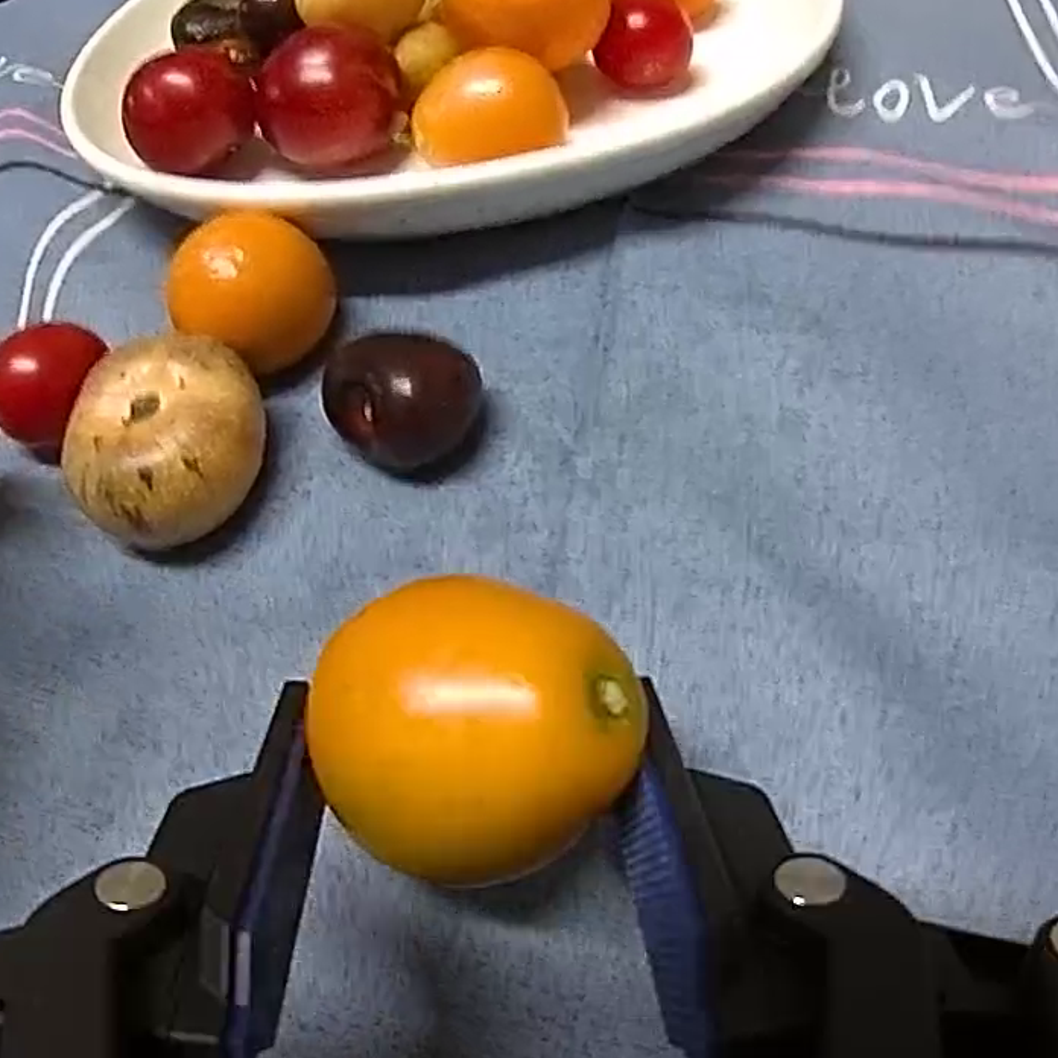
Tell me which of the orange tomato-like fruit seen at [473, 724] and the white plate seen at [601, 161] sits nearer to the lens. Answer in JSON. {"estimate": "orange tomato-like fruit"}
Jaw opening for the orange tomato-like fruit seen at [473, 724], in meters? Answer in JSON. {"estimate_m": 0.035}
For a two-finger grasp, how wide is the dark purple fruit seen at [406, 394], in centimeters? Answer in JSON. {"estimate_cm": 3.2}
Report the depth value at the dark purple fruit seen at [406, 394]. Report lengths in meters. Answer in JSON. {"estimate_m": 0.177}
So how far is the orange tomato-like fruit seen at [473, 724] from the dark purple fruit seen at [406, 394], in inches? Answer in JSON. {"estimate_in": 3.7}
